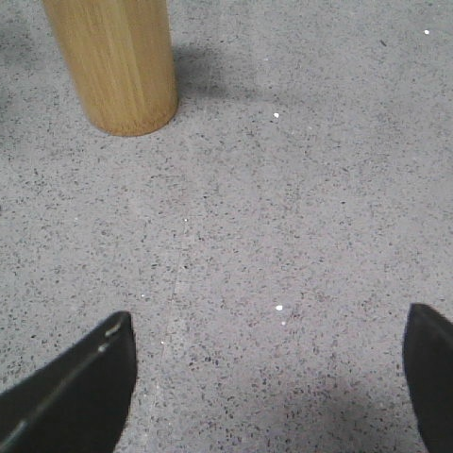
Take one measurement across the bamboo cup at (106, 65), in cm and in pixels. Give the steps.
Real size ≈ 7.2 cm
Edges: (69, 70), (172, 58)
Apparent size = √((172 − 69)² + (70 − 58)²) = 104 px
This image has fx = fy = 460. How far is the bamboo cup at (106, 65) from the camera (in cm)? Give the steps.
Distance = focal length × real size ÷ apparent size = 460 × 7.2 ÷ 104 = 31.8 cm
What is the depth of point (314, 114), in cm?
41.3
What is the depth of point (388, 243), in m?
0.346
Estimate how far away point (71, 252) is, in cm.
32.2
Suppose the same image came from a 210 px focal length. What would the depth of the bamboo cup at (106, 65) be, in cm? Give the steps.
Distance = focal length × real size ÷ apparent size = 210 × 7.2 ÷ 104 = 14.5 cm
